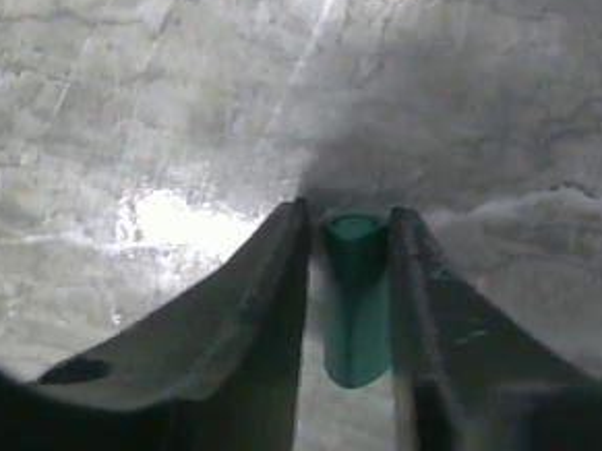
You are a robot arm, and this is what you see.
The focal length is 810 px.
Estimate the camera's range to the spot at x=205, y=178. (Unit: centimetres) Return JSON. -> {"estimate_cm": 15.6}
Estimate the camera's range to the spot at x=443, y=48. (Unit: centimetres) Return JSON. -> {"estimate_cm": 13.9}
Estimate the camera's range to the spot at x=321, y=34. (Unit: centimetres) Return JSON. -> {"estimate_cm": 14.2}
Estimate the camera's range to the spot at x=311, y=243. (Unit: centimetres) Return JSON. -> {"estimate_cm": 15.0}
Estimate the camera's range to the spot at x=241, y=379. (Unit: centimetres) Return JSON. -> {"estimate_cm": 8.4}
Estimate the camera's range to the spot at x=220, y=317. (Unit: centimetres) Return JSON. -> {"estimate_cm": 9.4}
